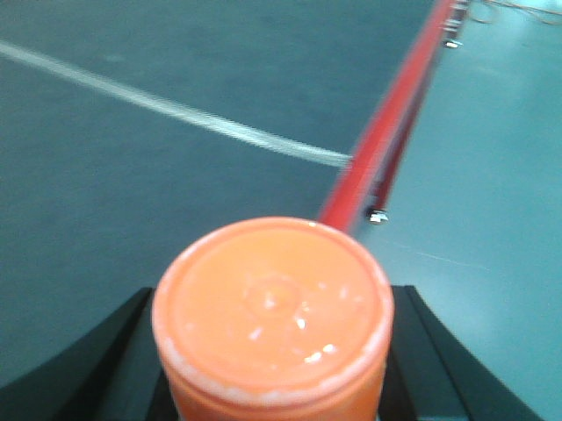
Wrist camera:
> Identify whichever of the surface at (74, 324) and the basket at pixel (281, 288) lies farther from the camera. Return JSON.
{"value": null}
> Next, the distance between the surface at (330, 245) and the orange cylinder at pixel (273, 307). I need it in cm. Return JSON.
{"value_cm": 2.1}
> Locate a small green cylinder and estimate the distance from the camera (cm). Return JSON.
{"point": null, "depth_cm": null}
